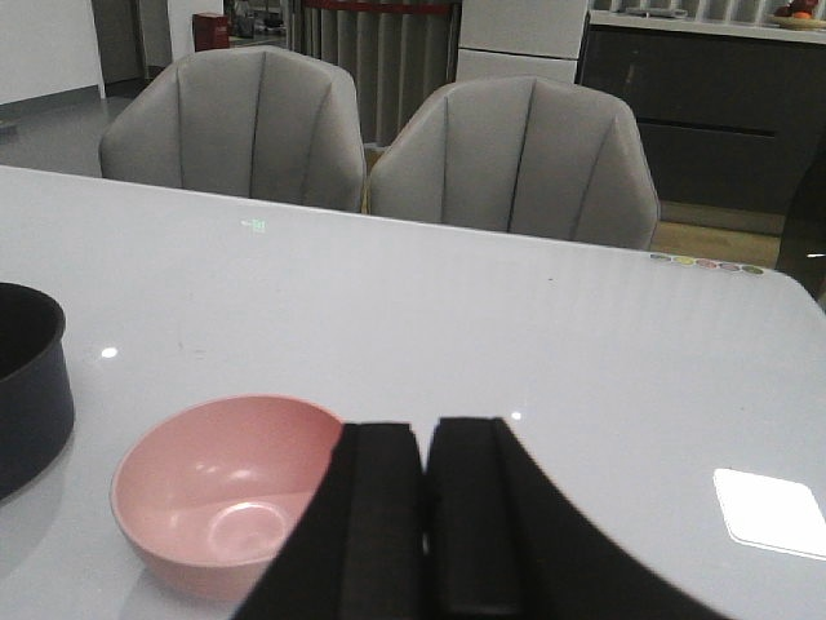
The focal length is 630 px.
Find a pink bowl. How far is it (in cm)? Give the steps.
Location: (216, 485)
Endpoints: (156, 574), (270, 396)
Size in the image = √((270 − 156)² + (574 − 396)²) = 211 px
Physical size ≈ 12.9 cm
Distance = focal length × physical size / size in the image = 630 × 12.9 / 211 = 38.5 cm
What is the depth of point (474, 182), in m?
1.14
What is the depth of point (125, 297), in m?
0.65
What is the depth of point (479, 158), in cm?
113.7
